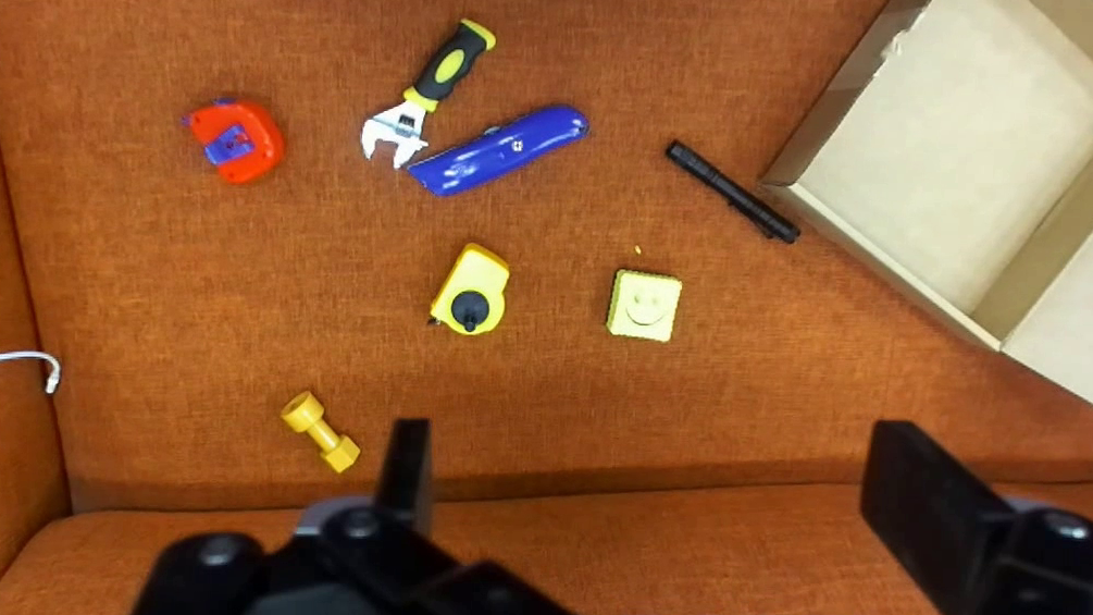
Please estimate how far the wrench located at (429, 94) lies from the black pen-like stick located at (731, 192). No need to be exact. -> 25 cm
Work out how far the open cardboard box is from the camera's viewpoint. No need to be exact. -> 65 cm
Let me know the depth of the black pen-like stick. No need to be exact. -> 63 cm
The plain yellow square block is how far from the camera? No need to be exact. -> 64 cm
